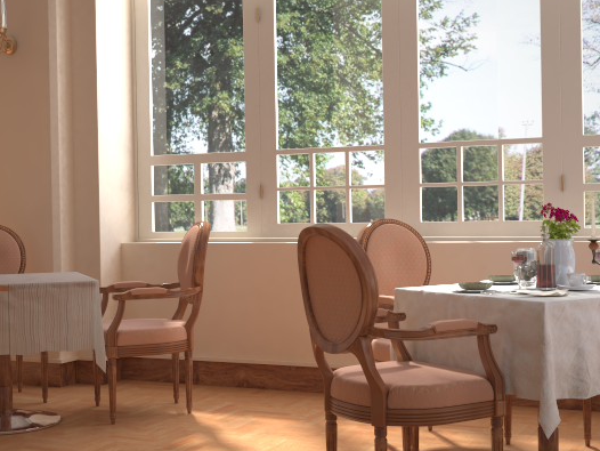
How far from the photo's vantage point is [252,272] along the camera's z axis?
556cm

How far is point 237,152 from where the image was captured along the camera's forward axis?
5751mm

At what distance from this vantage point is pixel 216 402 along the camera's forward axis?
204 inches

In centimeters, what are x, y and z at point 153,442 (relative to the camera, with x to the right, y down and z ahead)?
(-62, 92, 430)

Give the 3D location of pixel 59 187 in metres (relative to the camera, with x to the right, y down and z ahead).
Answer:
(-1.36, -0.21, 5.71)

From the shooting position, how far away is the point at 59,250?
5710 millimetres

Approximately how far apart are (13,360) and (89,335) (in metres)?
1.54

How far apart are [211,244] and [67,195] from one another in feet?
2.90

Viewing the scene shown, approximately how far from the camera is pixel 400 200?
5343 millimetres

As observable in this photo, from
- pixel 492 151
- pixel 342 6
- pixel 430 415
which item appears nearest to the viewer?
pixel 430 415

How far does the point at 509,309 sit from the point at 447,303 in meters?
0.31

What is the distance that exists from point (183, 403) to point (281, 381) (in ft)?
1.97

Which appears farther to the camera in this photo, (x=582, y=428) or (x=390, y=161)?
(x=390, y=161)

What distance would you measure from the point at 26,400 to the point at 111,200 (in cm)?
123

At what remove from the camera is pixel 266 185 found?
5680 mm

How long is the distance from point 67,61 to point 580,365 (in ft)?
12.1

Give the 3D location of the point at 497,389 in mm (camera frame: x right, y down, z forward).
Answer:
(628, 521, 3220)

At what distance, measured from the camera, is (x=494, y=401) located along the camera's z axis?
3215mm

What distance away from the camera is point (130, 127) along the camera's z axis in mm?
6029

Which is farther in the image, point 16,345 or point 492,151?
point 492,151

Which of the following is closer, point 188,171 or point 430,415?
point 430,415

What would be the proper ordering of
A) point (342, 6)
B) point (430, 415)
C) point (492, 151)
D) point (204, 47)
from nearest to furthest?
point (430, 415) < point (492, 151) < point (342, 6) < point (204, 47)

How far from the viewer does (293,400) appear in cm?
520
